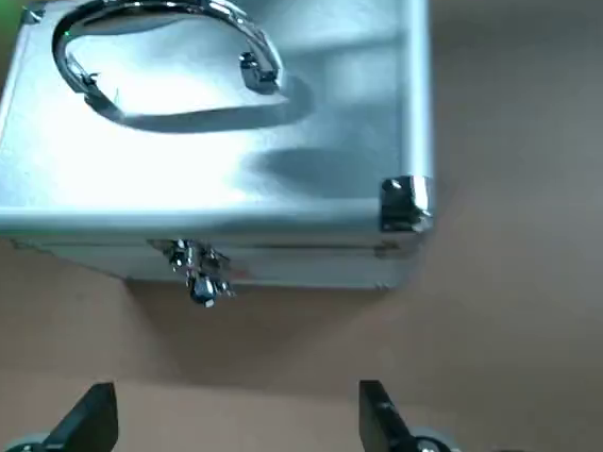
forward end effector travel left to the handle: 5 cm
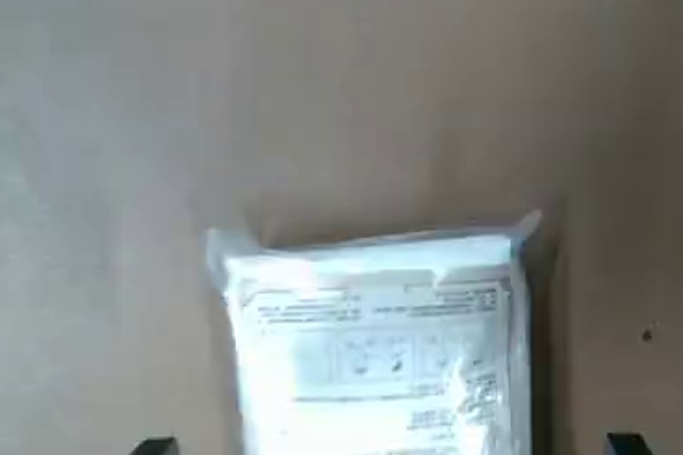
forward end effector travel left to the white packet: 2 cm
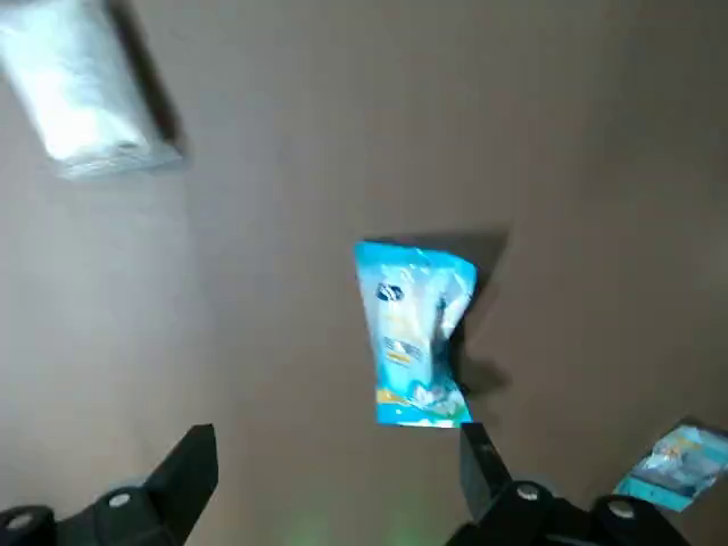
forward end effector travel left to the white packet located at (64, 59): 14 cm
